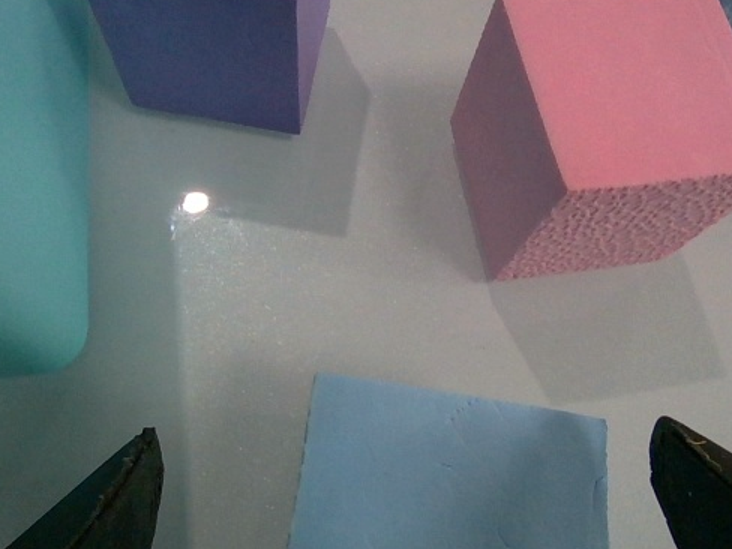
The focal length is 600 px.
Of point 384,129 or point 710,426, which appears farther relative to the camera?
point 384,129

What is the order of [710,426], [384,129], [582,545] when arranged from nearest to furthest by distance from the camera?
[582,545], [710,426], [384,129]

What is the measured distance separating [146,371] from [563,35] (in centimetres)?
14.9

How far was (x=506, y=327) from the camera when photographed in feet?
0.639

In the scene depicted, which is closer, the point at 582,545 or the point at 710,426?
the point at 582,545

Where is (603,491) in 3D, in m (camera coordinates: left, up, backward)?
(-0.045, -0.041, -0.114)

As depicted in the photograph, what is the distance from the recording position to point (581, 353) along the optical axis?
0.636 feet

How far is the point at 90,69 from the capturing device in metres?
0.211

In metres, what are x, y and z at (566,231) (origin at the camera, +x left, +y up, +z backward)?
(-0.054, 0.011, -0.165)

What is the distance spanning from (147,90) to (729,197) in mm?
175

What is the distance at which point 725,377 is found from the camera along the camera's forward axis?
0.645 feet

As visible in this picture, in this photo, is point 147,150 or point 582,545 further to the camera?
point 147,150

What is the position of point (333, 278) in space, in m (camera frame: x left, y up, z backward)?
(0.011, -0.001, -0.195)

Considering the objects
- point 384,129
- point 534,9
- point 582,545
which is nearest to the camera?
point 582,545

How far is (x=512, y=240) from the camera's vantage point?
17.6 cm

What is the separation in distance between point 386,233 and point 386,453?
0.334 ft

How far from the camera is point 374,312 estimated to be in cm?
19.2

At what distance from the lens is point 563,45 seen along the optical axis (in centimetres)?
15.7

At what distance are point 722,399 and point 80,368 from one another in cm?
20.0

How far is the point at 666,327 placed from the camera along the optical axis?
0.658 feet

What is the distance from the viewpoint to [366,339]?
188 mm

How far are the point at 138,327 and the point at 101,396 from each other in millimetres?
23

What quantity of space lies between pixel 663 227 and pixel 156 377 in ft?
0.505
